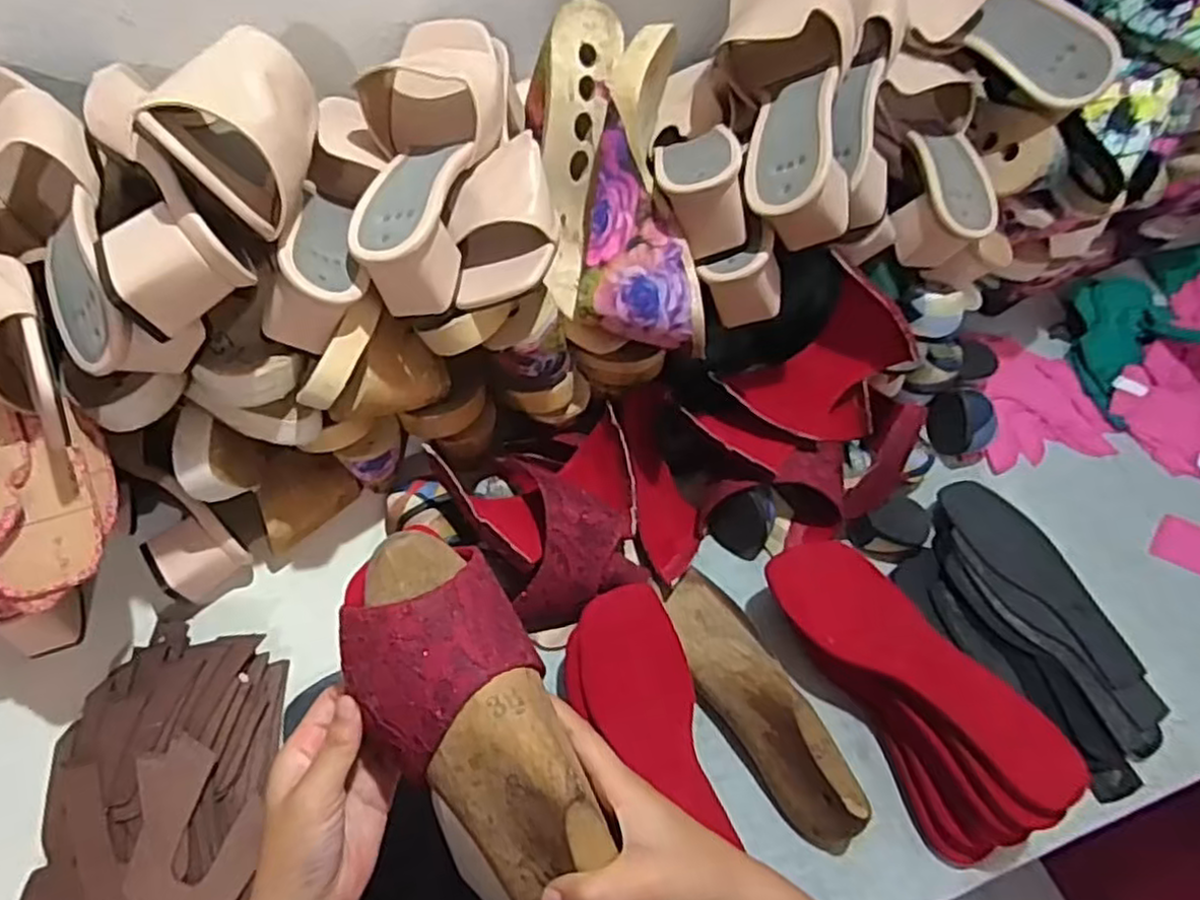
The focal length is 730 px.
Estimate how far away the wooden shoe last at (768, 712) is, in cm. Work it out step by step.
Edges: (672, 588), (854, 840)
Actual span ≈ 23.5 cm
Span in pixels = √((854 - 672)² + (840 - 588)²) = 311 px
Distance = focal length × actual span / span in pixels = 730 × 23.5 / 311 = 55.2 cm
